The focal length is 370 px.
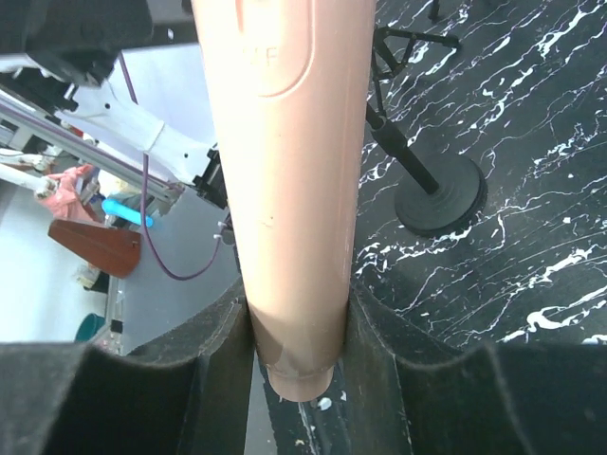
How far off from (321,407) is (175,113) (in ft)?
2.306

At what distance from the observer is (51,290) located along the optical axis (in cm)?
228.3

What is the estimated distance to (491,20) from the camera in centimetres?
51.7

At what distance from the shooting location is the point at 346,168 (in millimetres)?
82

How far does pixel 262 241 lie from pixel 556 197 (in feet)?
1.263

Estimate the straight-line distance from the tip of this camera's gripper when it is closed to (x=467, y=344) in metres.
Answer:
0.286

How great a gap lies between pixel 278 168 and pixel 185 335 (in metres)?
0.043

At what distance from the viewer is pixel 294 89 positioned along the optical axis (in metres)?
0.066

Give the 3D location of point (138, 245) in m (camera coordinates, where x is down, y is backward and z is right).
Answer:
(0.038, -0.968, -0.431)

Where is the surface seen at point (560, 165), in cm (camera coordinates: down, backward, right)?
(-6.8, -37.9, 26.4)

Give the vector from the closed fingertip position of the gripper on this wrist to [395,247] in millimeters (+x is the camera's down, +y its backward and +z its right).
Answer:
(1, -318, 116)

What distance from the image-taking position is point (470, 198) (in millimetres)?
413

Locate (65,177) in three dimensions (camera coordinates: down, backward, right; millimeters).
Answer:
(-198, -1363, -881)

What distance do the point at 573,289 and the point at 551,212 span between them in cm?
8.0

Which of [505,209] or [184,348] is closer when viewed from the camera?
[184,348]

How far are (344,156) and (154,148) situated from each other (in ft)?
1.680

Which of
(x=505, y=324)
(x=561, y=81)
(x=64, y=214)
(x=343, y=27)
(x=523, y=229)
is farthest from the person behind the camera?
(x=64, y=214)

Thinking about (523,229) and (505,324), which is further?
(523,229)

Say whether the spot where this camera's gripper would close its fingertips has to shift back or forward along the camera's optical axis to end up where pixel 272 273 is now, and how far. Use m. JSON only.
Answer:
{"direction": "back", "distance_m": 0.055}

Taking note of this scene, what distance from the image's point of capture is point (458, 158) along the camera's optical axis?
1.466ft

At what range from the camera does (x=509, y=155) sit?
41.8 cm

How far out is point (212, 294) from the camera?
0.676m

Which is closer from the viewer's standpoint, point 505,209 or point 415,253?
point 505,209

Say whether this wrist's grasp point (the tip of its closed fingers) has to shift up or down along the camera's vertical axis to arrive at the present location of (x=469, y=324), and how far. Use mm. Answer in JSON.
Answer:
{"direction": "down", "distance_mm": 74}

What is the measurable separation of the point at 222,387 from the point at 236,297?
0.040 metres

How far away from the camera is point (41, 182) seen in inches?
50.98

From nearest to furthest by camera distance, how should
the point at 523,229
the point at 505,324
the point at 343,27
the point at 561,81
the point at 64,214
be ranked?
1. the point at 343,27
2. the point at 505,324
3. the point at 523,229
4. the point at 561,81
5. the point at 64,214
